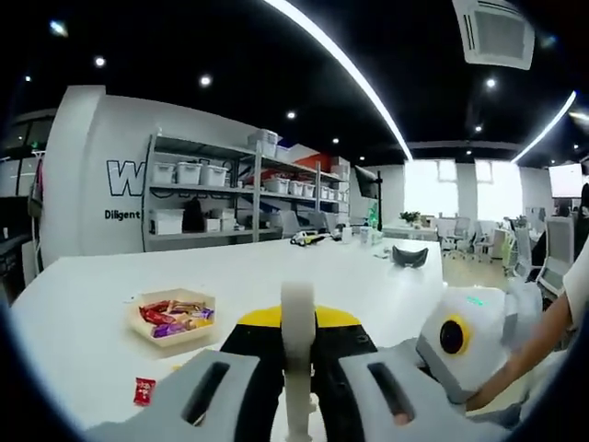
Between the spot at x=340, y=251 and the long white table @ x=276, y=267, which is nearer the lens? Of the two, the long white table @ x=276, y=267 and the spot at x=340, y=251, the one nearest the camera is the long white table @ x=276, y=267.
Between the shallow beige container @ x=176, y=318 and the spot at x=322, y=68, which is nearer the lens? Of the two, the spot at x=322, y=68 and the shallow beige container @ x=176, y=318, the one nearest the camera is the shallow beige container @ x=176, y=318.
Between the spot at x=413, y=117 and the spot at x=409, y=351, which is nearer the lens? Of the two, the spot at x=409, y=351 and the spot at x=413, y=117, the one nearest the camera is the spot at x=409, y=351.
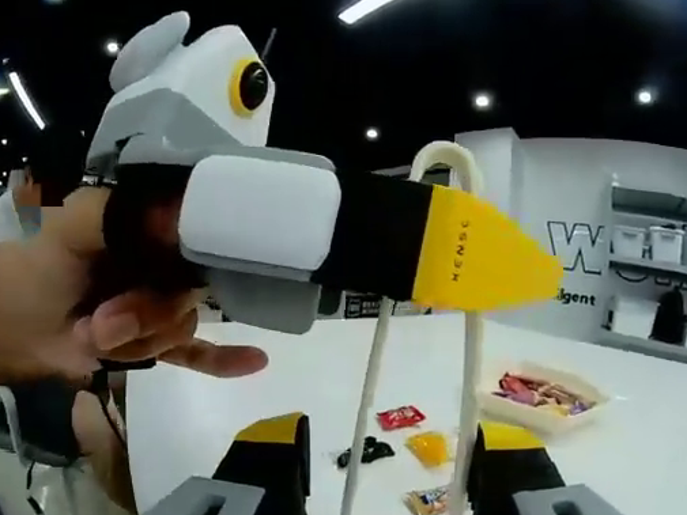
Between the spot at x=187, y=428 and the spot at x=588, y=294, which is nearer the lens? Of the two, the spot at x=588, y=294 and the spot at x=187, y=428, the one nearest the camera is the spot at x=187, y=428.
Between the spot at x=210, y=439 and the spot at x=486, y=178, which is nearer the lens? Of the two, the spot at x=486, y=178 and the spot at x=210, y=439, the one nearest the camera is the spot at x=210, y=439.
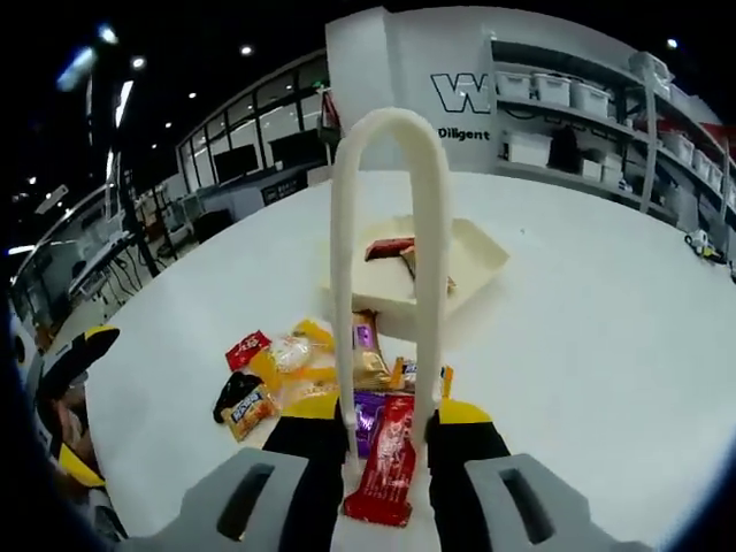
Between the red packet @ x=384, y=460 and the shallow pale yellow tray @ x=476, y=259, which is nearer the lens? Of the two, the shallow pale yellow tray @ x=476, y=259 and the red packet @ x=384, y=460, the one nearest the camera is the red packet.
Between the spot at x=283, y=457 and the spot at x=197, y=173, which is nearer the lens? Of the two, the spot at x=197, y=173 and the spot at x=283, y=457, the one nearest the camera is the spot at x=283, y=457.
